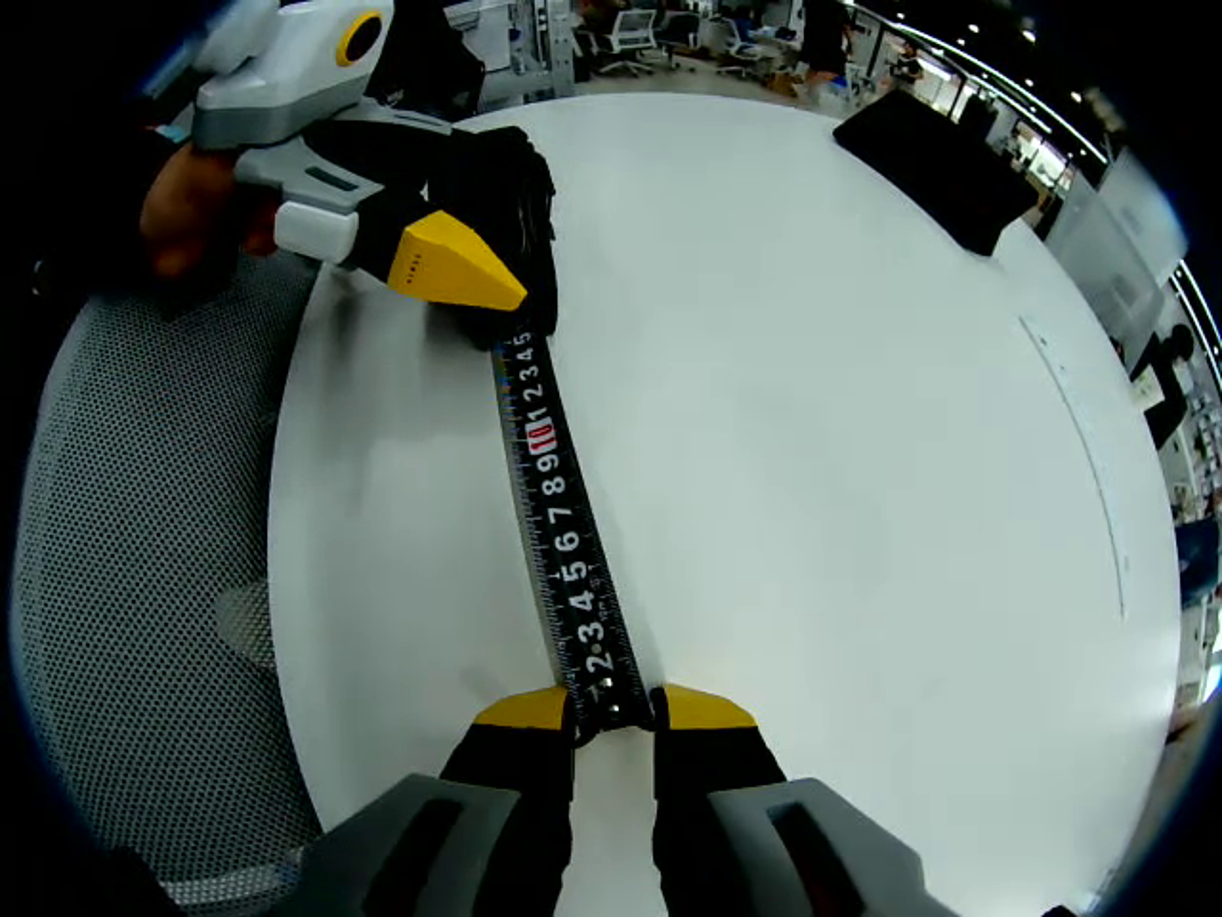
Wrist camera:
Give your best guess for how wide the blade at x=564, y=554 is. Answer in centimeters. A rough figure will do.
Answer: The true width of the blade at x=564, y=554 is 2 cm.
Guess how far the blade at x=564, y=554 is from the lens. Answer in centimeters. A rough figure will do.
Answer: From where the picture was taken, the blade at x=564, y=554 is about 12 cm away.
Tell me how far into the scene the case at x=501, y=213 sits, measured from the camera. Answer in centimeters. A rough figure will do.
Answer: The depth of the case at x=501, y=213 is 14 cm.
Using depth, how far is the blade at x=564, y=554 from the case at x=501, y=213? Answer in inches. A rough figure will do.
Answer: Going straight from the blade at x=564, y=554 to the case at x=501, y=213 covers 5 in.
